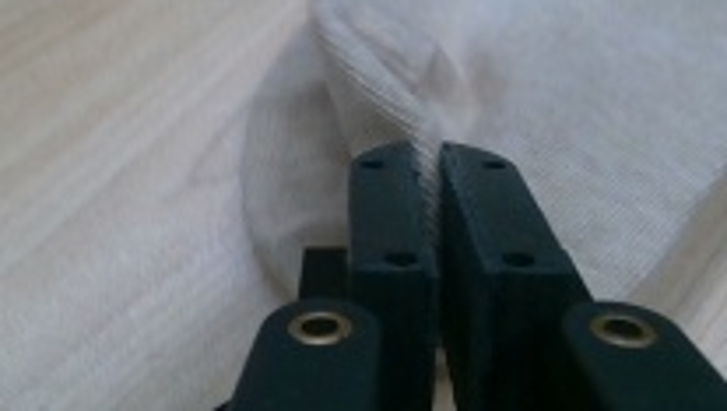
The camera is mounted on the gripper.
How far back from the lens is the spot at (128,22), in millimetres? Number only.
163
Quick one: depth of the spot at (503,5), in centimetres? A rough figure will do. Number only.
16
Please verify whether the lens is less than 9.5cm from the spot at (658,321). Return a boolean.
True
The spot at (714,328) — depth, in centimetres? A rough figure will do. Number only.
14
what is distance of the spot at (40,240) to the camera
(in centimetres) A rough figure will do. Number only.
14
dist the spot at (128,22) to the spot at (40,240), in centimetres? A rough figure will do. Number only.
5
